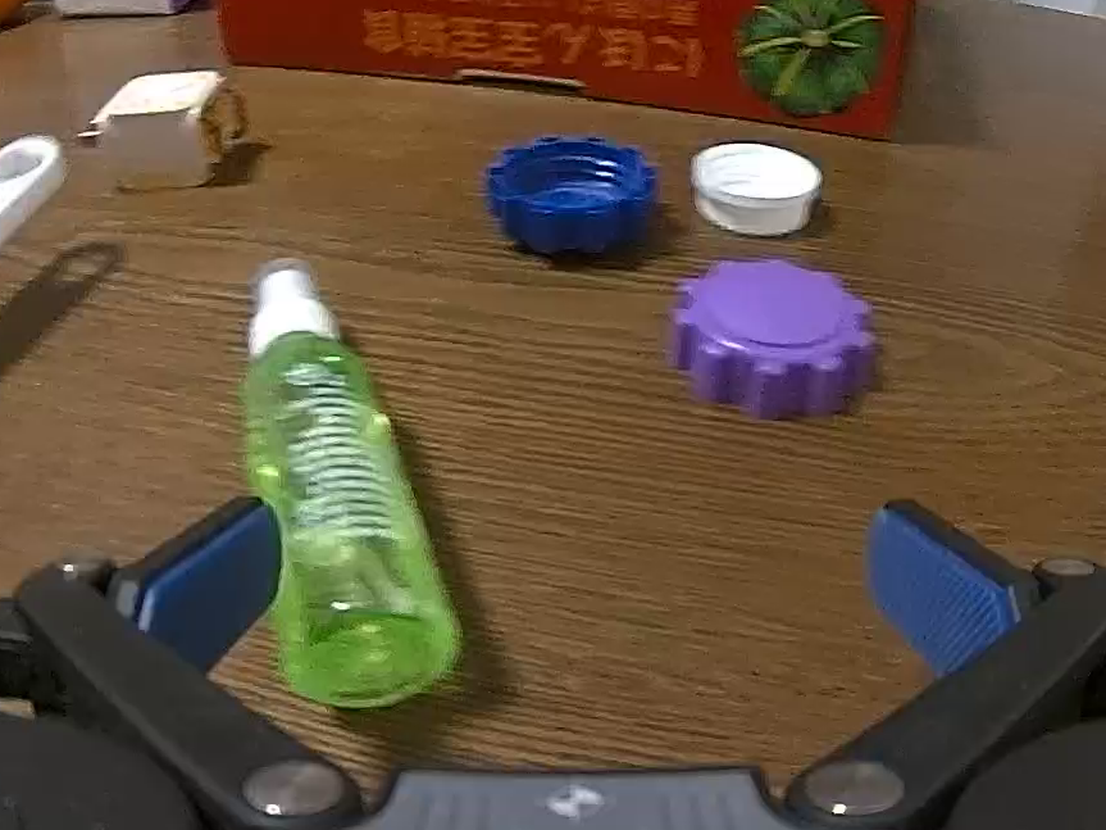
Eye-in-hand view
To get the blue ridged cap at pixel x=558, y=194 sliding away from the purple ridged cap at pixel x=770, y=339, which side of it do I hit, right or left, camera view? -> Right
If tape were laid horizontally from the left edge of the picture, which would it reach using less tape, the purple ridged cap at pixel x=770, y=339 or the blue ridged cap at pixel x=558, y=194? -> The blue ridged cap
